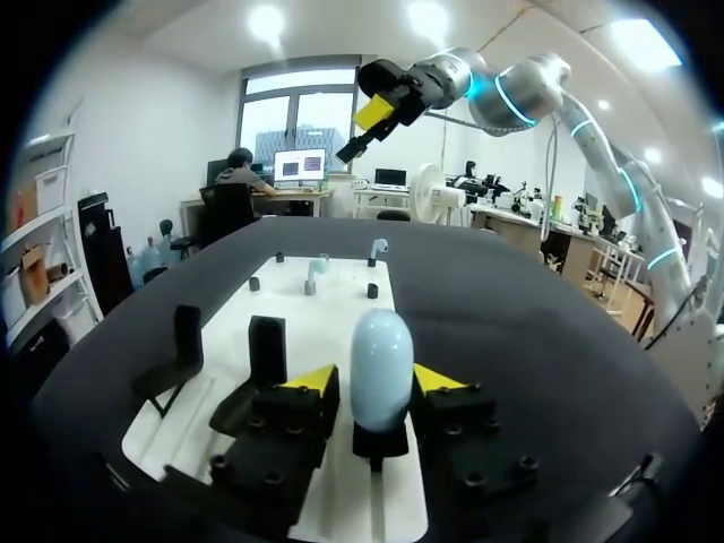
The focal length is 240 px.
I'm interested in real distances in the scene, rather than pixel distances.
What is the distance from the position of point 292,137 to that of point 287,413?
3160 millimetres

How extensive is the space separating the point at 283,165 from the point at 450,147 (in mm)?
1872

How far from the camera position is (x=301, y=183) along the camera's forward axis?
2.238 metres

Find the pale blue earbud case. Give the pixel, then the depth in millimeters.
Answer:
[380, 360], 77 millimeters

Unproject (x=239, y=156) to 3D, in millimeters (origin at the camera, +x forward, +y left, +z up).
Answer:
(1622, 1143, 1029)

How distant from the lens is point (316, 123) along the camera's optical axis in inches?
95.39

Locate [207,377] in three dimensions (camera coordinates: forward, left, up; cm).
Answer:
(11.1, 10.2, -6.2)

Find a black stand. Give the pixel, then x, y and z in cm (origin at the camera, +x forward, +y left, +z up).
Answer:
[379,444], at (7.0, -0.3, -6.0)

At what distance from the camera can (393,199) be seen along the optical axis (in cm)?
217.2

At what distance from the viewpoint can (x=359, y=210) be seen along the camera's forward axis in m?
2.275

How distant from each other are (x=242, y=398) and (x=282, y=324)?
4.6 centimetres

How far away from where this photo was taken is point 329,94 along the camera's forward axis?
225.9 cm

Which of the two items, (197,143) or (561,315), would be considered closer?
(561,315)

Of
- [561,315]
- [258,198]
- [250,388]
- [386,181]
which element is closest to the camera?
[250,388]

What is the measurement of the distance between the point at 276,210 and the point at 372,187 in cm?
93.9

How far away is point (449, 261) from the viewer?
0.354m

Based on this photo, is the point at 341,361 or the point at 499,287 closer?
the point at 341,361

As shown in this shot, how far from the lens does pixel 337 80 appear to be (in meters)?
2.157

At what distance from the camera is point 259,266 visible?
0.293 meters
